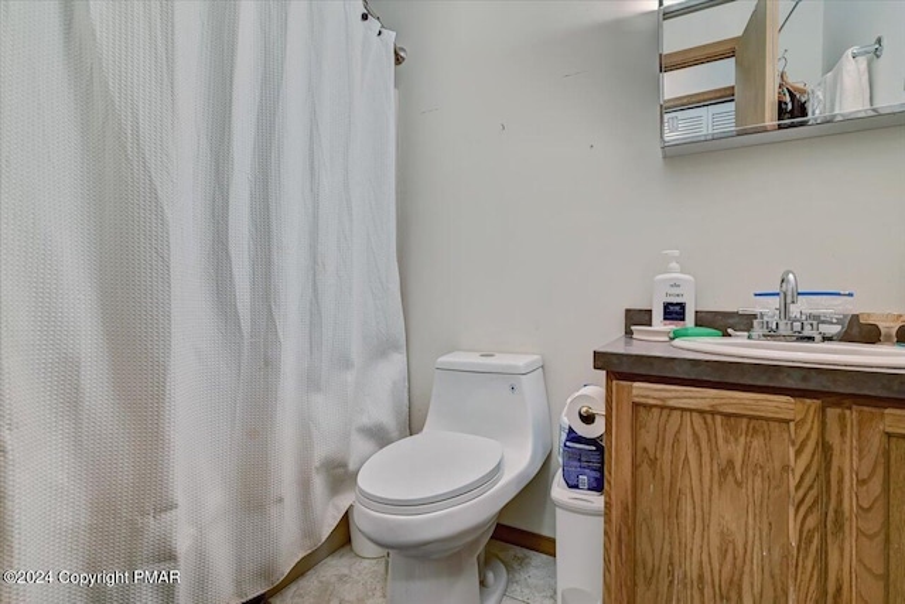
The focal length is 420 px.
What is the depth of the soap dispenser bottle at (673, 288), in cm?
115.8
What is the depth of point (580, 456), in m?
1.097
